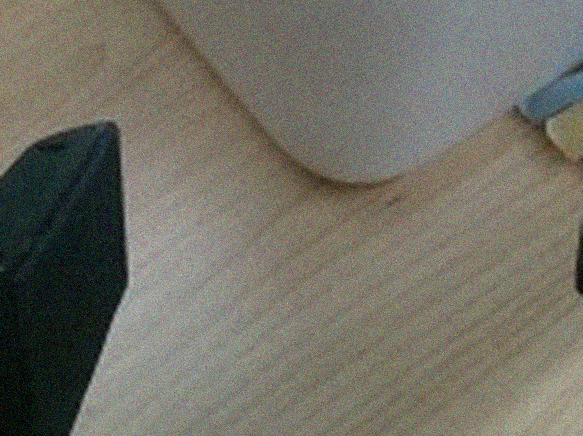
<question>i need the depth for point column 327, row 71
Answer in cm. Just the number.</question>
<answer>20.5</answer>
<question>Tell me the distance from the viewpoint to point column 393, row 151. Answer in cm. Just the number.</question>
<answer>24.6</answer>
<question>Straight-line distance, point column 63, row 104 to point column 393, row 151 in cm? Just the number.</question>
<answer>12.0</answer>
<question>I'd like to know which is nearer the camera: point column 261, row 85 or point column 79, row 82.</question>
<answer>point column 261, row 85</answer>
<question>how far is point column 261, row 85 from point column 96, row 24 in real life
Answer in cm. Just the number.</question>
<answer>9.2</answer>
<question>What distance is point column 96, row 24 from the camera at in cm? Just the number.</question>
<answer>29.6</answer>
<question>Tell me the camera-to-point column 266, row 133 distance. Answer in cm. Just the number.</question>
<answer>27.8</answer>
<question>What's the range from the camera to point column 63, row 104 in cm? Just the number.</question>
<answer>28.1</answer>
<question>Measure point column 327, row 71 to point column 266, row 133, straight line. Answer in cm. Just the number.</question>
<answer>7.6</answer>
